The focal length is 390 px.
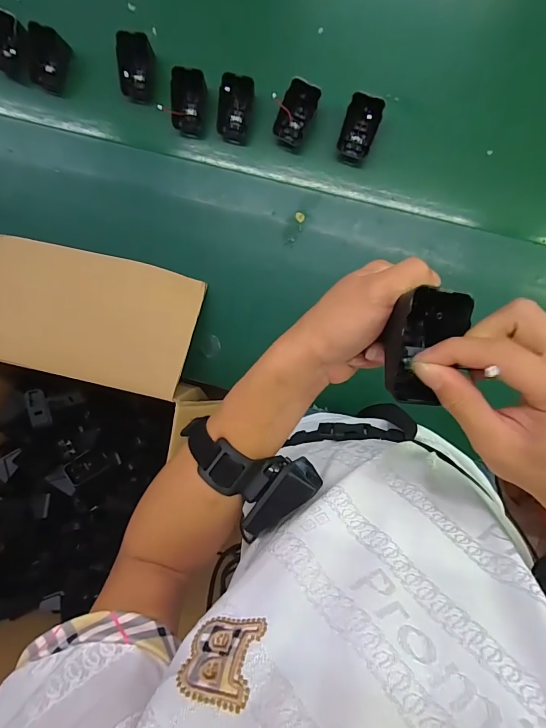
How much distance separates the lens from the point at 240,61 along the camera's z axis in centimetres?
53.2

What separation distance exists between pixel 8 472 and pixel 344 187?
697 mm

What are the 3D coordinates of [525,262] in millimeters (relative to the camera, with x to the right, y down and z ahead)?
(338, -135, 516)

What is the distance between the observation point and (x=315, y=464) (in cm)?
36.0

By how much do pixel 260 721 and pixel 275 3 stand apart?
73.2 cm

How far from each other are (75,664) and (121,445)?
533 mm

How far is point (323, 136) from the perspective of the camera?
0.533 m

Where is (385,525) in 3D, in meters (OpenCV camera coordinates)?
(0.079, 0.113, 0.271)

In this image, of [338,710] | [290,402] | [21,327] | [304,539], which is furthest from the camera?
[21,327]

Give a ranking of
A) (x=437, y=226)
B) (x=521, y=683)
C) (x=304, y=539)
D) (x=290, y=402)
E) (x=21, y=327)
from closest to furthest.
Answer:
(x=521, y=683), (x=304, y=539), (x=290, y=402), (x=437, y=226), (x=21, y=327)

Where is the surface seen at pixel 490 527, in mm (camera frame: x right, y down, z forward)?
(158, 119, 280)

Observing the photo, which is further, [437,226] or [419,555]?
[437,226]

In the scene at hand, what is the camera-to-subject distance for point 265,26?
20.74 inches

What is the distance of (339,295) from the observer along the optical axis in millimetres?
248

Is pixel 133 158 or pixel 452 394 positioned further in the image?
pixel 133 158

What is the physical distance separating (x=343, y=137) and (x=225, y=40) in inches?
8.79

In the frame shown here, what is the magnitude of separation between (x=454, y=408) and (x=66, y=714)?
0.252 m

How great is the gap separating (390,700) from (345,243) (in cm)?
47.6

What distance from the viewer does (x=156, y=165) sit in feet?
1.825

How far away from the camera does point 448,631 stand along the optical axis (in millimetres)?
208

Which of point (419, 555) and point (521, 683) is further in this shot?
point (419, 555)

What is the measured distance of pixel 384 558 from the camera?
9.54 inches

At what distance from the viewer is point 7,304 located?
57.7cm
